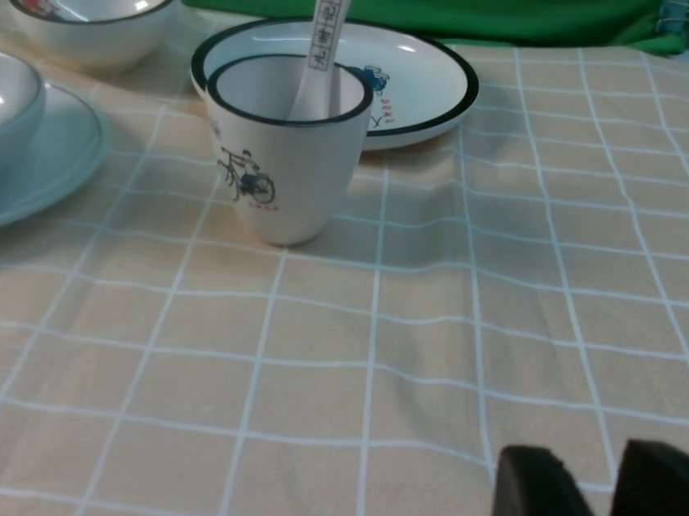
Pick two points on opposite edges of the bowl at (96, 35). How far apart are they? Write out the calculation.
Actual size ≈ 8.7 cm
Edge pixels: (27, 36), (165, 36)
Apparent size = 165 - 27 = 138 px
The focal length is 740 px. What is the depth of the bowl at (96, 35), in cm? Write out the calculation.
Distance from the camera = focal length * actual size / apparent size = 740 * 8.7 / 138 = 46.7 cm
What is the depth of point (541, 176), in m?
0.447
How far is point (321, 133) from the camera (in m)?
0.321
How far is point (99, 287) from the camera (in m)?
0.346
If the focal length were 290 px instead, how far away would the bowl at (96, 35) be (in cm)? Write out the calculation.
Distance from the camera = focal length * actual size / apparent size = 290 * 8.7 / 138 = 18.3 cm
